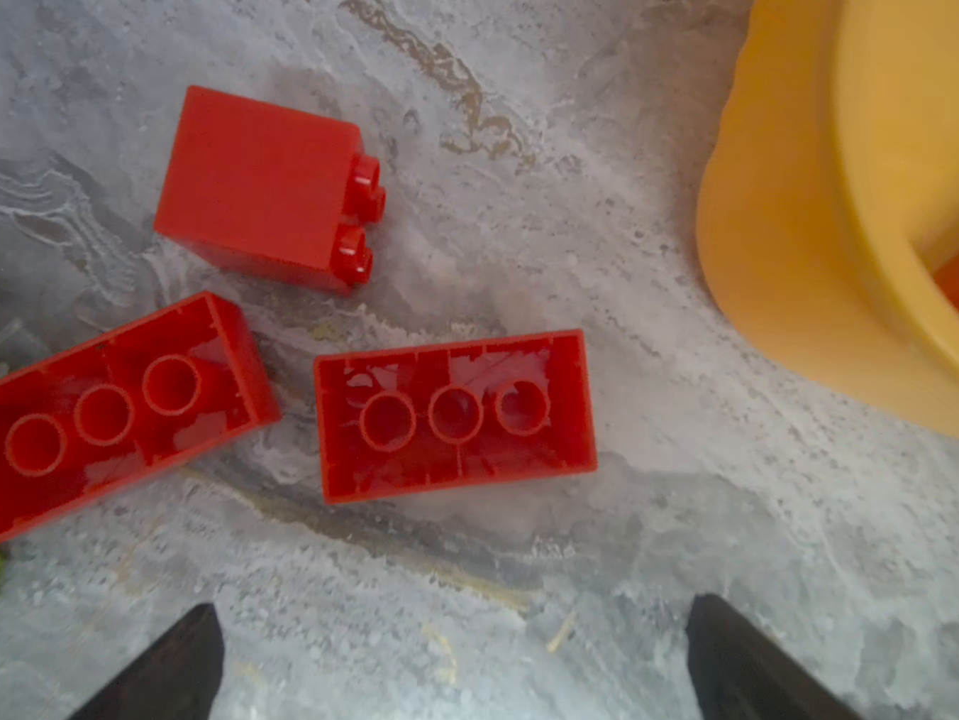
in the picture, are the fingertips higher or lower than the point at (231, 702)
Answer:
In the picture, the fingertips appear higher than the point at (231, 702).
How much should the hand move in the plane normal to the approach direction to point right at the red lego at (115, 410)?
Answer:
The gripper should go 3 inches left and 1 inch up.
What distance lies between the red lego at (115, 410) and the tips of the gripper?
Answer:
That's about 4 inches.
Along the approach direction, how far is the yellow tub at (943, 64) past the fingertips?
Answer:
Around 4 inches forward.
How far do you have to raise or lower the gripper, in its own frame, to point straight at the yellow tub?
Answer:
Target offset 4 inches up.
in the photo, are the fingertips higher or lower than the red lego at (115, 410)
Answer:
In the photo, the fingertips appear lower than the red lego at (115, 410).
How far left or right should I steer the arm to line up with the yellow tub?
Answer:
6 inches right, more or less.
